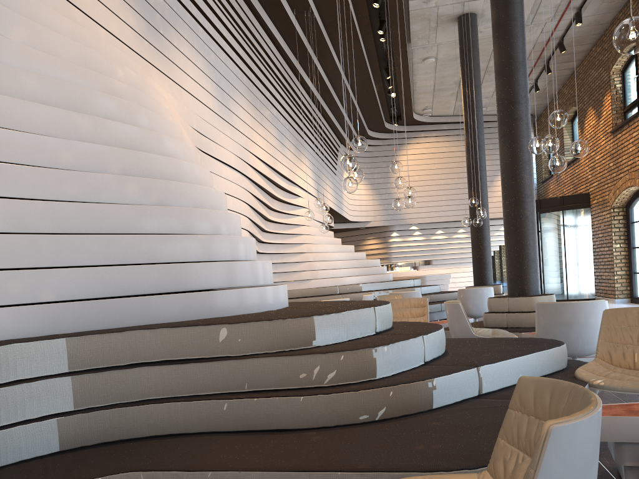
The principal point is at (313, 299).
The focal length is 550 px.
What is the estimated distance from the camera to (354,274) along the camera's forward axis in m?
12.0

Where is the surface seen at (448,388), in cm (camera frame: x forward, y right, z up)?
(291, 72, -47)

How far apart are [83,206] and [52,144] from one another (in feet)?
1.20

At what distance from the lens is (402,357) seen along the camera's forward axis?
9.86 feet

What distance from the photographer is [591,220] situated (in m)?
14.1

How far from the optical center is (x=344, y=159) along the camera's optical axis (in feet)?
17.6

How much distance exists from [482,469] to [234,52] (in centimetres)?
671

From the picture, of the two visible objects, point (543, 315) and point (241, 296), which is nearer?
point (241, 296)

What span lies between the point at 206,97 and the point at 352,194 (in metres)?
12.6

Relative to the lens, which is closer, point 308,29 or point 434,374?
point 434,374

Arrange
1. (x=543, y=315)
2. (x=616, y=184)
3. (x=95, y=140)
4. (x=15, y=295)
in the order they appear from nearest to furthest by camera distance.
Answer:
(x=15, y=295) → (x=95, y=140) → (x=543, y=315) → (x=616, y=184)

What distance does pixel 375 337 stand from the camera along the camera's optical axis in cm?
324

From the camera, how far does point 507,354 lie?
3384 mm

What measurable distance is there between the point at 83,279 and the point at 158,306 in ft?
1.37

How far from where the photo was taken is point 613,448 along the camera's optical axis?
266 centimetres

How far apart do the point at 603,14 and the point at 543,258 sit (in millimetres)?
5930

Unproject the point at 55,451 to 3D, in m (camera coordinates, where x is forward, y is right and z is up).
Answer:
(2.55, -1.19, -0.71)

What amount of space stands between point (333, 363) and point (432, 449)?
71cm

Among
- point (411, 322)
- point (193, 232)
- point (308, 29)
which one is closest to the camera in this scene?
point (193, 232)

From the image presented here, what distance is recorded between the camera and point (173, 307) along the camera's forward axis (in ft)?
10.3

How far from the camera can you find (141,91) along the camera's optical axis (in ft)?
13.4

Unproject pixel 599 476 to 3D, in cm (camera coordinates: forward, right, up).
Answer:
(279, 146, -90)

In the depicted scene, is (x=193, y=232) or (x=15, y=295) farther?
(x=193, y=232)
